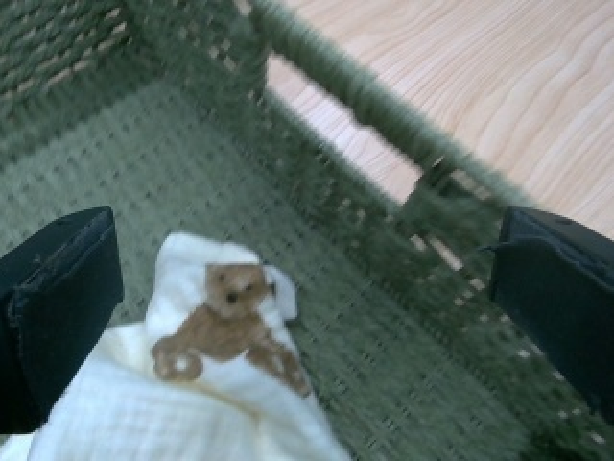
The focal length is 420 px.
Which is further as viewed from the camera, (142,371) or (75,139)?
(75,139)

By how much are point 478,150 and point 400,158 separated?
0.170ft

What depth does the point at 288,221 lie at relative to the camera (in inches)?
9.27

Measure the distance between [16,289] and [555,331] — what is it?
0.092 meters

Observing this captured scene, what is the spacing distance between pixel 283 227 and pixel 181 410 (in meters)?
0.109

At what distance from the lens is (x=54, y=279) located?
0.216ft

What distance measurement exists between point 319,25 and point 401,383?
0.255 meters

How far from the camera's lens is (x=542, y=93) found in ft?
0.980

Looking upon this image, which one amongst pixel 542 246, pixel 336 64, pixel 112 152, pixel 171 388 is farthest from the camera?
pixel 112 152

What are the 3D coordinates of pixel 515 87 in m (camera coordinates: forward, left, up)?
(0.299, -0.144, 0.099)

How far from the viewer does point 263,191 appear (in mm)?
242

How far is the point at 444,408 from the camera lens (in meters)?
0.201

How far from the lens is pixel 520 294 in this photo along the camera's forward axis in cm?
9.0

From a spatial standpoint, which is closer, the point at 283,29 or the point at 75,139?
the point at 283,29

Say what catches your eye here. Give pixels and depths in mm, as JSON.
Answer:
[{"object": "basket", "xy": [62, 152], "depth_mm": 244}, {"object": "white cloth", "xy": [187, 404], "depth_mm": 160}]

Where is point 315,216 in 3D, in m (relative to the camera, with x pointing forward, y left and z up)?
(0.227, -0.004, 0.008)

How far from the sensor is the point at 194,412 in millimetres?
160

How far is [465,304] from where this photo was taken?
0.569ft
